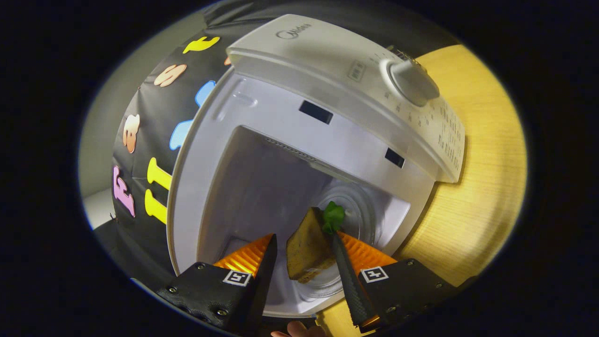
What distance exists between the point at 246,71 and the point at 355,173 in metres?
0.113

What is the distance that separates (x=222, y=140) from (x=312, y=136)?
0.057 meters

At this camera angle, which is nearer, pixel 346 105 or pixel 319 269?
pixel 346 105

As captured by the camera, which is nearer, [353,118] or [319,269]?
[353,118]

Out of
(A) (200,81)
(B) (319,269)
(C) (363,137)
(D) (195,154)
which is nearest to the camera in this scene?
(D) (195,154)

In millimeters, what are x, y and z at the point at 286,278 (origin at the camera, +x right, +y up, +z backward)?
(-26, -229, -209)

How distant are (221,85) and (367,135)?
0.110 meters

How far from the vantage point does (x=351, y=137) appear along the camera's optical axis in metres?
0.102

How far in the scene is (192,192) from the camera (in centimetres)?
8.6

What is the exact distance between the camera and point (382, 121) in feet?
0.301

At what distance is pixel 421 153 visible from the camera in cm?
10.2

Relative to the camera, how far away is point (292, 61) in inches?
2.67

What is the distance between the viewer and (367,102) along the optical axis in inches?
3.22

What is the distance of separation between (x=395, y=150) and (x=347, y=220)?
0.121 metres

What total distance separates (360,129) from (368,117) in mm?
12

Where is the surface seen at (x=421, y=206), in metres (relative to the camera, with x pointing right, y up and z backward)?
(0.134, -0.046, -0.125)

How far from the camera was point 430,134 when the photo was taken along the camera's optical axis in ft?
0.281

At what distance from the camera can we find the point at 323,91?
0.278 ft

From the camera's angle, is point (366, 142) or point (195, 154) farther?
point (366, 142)

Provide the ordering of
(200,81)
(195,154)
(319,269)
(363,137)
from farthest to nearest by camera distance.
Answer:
(200,81), (319,269), (363,137), (195,154)

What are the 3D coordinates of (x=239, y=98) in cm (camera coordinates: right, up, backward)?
(-3.8, 5.1, -8.4)

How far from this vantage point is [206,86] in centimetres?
44.9

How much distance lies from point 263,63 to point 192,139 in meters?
0.071
